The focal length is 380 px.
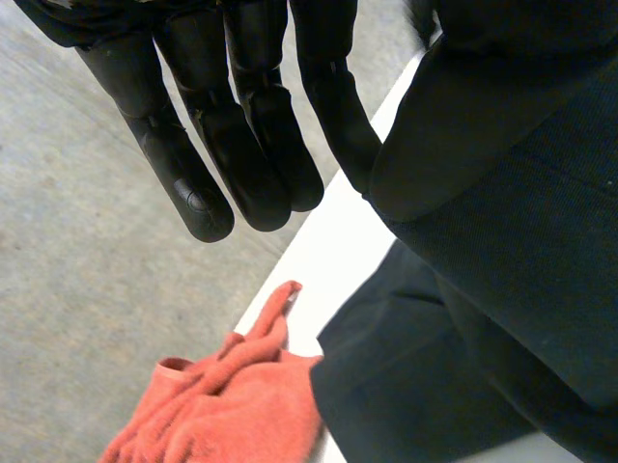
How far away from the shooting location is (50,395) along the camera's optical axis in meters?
0.60

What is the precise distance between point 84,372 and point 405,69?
0.94 meters

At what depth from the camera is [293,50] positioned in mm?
806

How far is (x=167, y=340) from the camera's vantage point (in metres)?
0.68

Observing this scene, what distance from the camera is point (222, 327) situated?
0.73 metres

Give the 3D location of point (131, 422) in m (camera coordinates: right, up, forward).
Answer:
(-0.184, -0.195, 0.389)

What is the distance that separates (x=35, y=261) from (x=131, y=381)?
0.837 ft

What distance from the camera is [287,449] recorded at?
308 millimetres

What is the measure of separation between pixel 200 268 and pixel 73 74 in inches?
15.52

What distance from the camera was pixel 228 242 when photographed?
737 millimetres

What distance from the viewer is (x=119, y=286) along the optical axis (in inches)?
25.69

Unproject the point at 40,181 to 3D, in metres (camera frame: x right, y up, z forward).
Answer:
(-0.437, 0.086, 0.608)

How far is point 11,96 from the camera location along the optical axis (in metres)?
0.60

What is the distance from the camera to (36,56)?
61.3cm

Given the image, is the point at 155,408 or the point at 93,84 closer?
the point at 155,408

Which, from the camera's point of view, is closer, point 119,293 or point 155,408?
point 155,408

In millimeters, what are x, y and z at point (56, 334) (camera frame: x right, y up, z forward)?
(-412, -162, 611)

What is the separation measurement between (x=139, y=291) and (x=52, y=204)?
0.656ft

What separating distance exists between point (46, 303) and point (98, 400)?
18.5 cm

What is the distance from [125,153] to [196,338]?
35.7cm

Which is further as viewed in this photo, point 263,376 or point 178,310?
point 178,310
